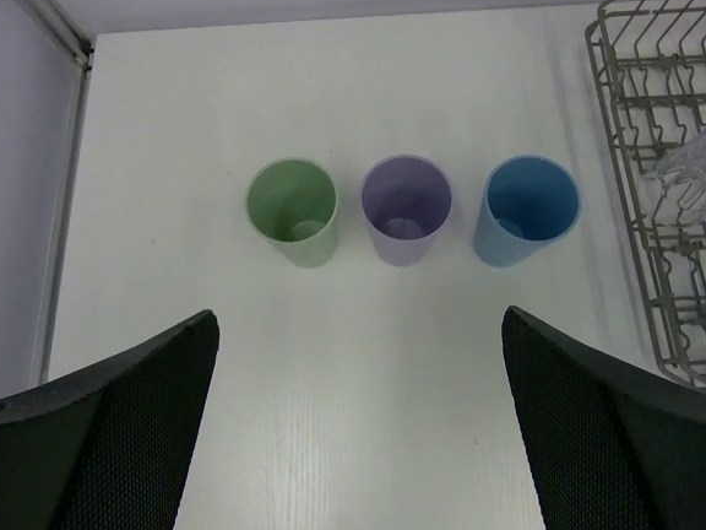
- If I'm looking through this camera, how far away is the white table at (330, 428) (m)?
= 0.507
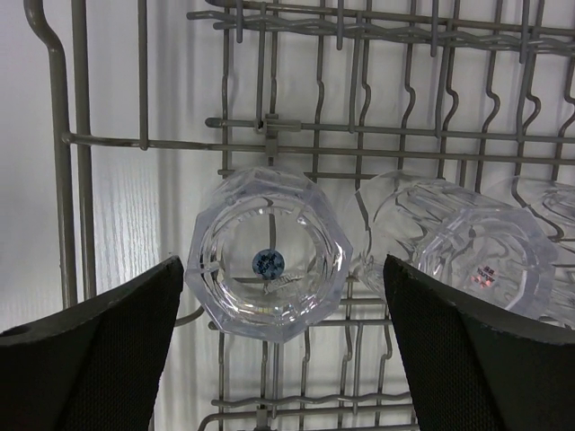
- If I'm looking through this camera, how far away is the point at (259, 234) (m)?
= 0.232
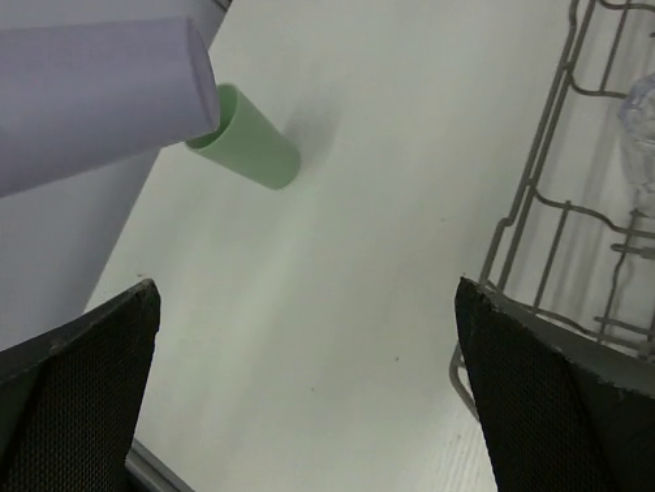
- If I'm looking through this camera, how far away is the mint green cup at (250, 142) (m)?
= 0.552
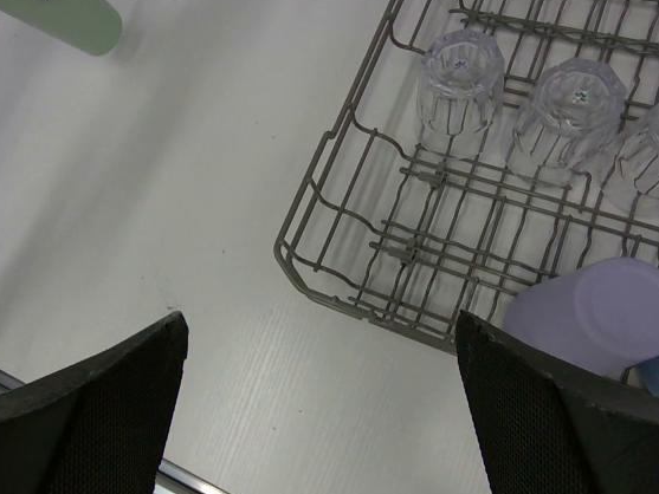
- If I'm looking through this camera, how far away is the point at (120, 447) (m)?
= 0.100
